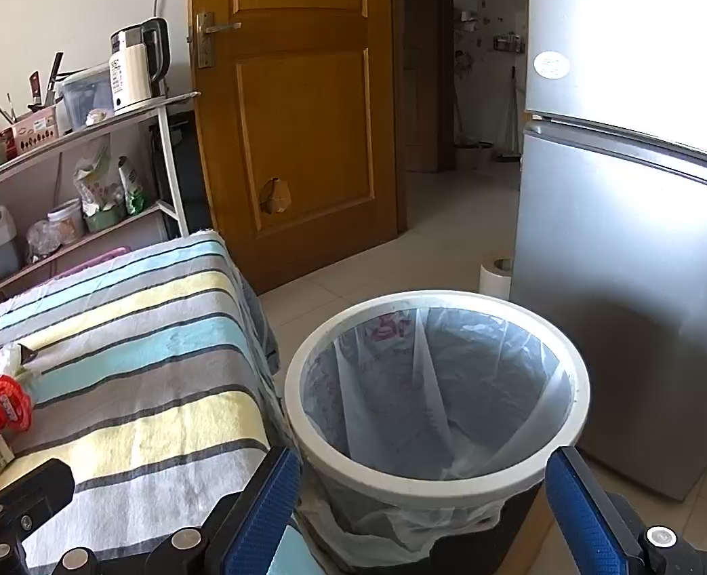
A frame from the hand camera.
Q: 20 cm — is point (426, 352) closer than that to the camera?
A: Nope
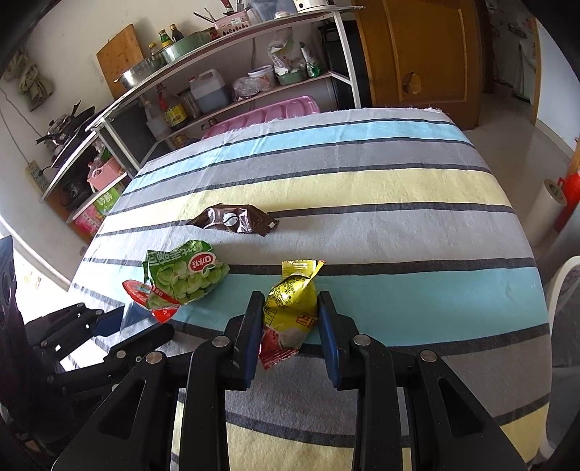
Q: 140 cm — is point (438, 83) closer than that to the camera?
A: Yep
